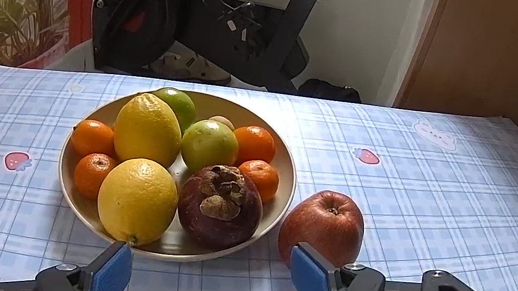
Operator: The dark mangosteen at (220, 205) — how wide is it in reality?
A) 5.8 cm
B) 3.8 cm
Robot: A
